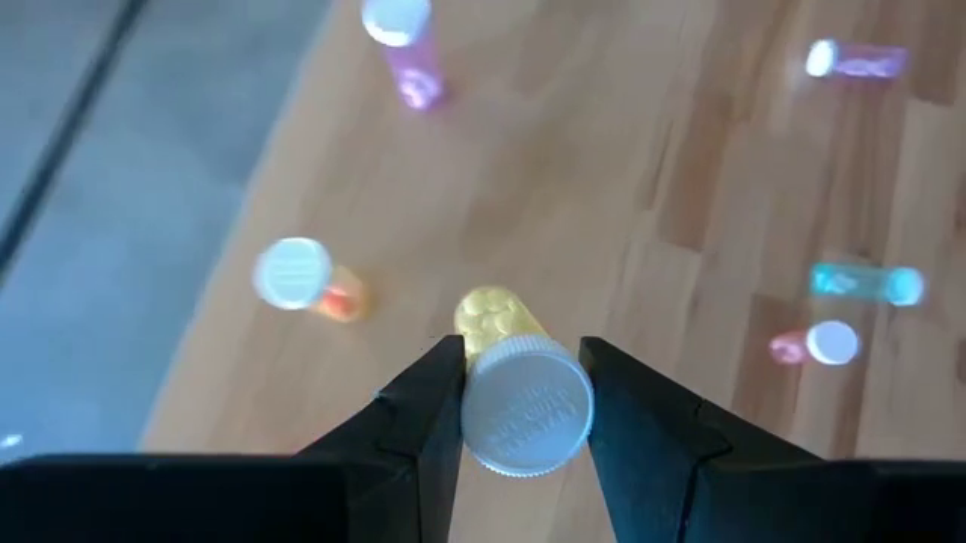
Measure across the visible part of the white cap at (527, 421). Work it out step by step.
Real size: about 2.5 cm
Opposite edges: (527, 335), (527, 475)
Size in the image = 475 - 335 = 140 px
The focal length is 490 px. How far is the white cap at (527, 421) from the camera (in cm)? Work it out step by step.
Distance = focal length * real size / size in the image = 490 * 2.5 / 140 = 8.8 cm
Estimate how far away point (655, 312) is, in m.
0.372
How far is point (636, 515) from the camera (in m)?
0.077
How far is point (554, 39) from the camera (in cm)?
26.0
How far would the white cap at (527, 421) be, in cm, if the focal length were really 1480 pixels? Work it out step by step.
Distance = focal length * real size / size in the image = 1480 * 2.5 / 140 = 26.4 cm
